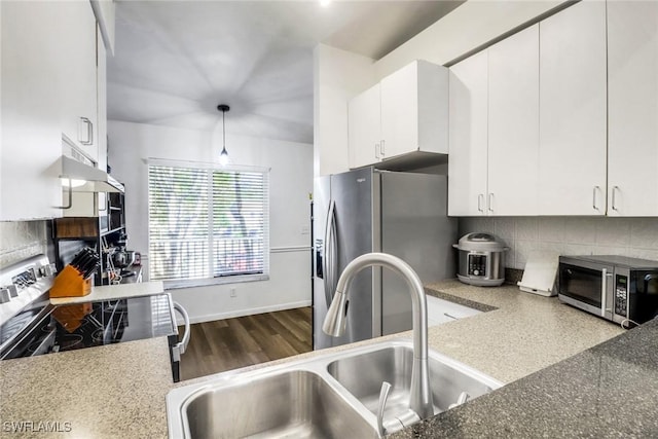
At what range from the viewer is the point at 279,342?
338cm

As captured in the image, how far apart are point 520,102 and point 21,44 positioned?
79.1 inches

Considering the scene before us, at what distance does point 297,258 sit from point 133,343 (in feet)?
11.9

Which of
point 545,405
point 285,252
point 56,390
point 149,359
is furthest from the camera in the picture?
point 285,252

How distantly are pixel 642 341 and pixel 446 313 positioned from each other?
3.38 ft

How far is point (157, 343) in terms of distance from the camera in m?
1.08

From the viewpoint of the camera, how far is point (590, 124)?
1.38 m

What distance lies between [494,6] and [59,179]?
2215mm

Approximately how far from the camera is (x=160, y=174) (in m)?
3.86

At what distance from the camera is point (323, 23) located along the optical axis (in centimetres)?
207

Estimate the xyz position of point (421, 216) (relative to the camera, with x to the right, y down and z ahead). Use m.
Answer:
(0.61, -0.02, 2.00)

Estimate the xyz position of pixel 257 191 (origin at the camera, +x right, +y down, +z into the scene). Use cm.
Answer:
(-105, -41, 446)

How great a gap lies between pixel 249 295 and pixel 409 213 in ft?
10.2

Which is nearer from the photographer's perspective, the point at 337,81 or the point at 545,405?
the point at 545,405

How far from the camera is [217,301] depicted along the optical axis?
13.5 feet

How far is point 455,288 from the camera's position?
1894mm

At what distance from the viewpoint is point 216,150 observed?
4129 millimetres

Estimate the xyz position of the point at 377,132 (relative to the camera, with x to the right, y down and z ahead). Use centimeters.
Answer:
(36, -65, 223)

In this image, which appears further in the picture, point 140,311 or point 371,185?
point 371,185

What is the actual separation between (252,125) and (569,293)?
3.58 m

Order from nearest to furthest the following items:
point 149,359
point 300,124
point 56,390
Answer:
1. point 56,390
2. point 149,359
3. point 300,124

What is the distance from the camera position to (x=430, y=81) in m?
1.96

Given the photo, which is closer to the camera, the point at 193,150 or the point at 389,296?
the point at 389,296
